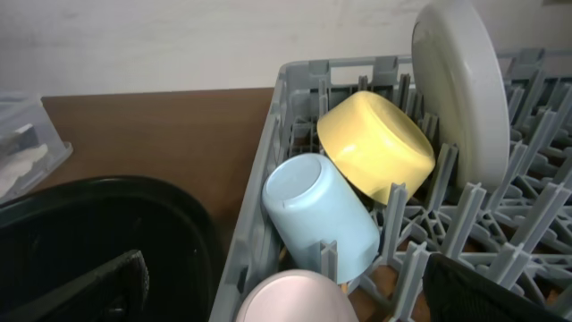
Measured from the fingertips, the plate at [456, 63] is 190 millimeters away.
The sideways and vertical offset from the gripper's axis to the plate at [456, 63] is 119 millimeters to the right and 50 millimeters up.
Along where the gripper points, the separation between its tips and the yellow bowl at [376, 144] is 150 millimeters.
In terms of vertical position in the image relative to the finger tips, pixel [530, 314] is further down.
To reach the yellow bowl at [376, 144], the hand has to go right.
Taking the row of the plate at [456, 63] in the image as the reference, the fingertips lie below it.
